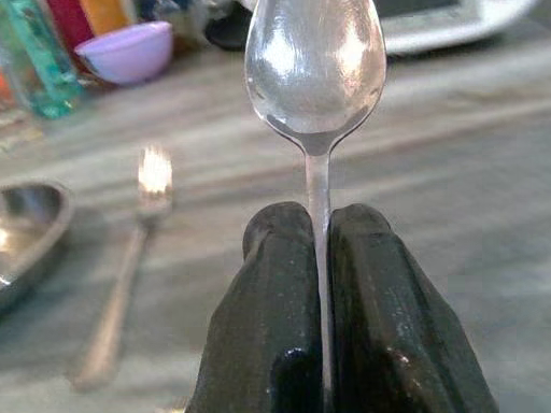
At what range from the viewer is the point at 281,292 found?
0.215ft

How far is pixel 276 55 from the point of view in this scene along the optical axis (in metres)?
0.116

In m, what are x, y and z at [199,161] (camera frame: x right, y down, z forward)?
(-0.062, -0.036, 0.351)

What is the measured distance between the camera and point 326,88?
113 mm

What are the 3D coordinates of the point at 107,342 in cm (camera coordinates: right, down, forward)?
(-8.1, 6.5, 20.9)

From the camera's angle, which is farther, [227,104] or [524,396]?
[227,104]

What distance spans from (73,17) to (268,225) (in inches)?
28.05

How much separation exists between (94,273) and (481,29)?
0.396 meters

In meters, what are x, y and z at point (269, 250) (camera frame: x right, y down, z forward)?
(-0.001, 0.008, 0.077)

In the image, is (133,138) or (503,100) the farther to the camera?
(133,138)

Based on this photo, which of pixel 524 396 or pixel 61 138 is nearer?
pixel 524 396

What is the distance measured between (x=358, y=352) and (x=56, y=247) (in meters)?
0.251

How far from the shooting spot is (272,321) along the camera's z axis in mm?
61

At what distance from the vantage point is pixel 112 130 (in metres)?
0.473

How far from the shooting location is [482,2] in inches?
16.05

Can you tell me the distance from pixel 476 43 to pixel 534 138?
207 millimetres

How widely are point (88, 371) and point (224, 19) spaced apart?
56.0 centimetres

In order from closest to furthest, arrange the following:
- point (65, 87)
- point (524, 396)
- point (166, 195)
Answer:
point (524, 396) → point (166, 195) → point (65, 87)

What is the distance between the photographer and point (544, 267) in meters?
0.187

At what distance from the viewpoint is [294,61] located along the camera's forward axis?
0.375ft

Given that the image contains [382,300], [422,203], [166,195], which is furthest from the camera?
[166,195]

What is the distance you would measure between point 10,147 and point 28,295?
0.330 metres

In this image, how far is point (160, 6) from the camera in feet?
2.159
